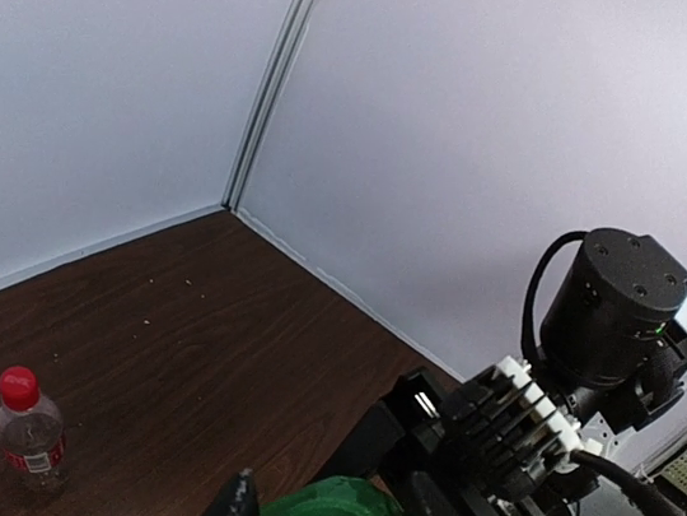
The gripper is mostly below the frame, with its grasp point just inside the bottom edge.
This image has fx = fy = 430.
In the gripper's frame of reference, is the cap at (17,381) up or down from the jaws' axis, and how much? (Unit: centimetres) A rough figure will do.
The gripper's vertical error to the cap at (17,381), expressed in its own frame, is 9cm down.
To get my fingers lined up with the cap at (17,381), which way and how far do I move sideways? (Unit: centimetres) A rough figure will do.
22cm left to line up with the cap at (17,381).
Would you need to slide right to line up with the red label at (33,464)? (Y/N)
N
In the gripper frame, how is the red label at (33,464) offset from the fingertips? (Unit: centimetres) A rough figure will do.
The TCP reaches the red label at (33,464) after a tool-frame translation of 24cm left, 17cm down and 11cm forward.
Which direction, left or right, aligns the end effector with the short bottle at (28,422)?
left
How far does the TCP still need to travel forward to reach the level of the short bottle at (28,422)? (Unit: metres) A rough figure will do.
The short bottle at (28,422): 0.12m.
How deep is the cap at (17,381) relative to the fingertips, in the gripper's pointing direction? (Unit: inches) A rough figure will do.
Roughly 5in ahead of the tips.
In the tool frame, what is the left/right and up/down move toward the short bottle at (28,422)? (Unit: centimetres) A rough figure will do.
To center the short bottle at (28,422) on the tool axis, the gripper moves 23cm left and 13cm down.
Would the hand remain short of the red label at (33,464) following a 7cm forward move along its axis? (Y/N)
Y
